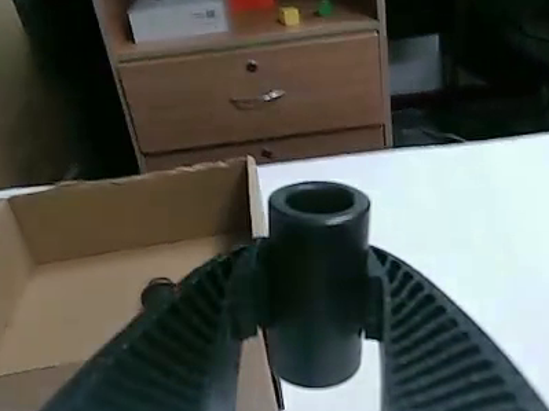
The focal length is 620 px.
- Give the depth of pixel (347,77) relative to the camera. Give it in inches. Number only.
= 41.4
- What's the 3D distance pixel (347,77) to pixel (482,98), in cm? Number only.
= 78.7
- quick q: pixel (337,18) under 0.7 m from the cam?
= Nope.
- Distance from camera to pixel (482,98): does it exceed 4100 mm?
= Nope.
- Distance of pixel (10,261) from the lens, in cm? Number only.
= 36.1
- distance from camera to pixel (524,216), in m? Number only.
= 0.355
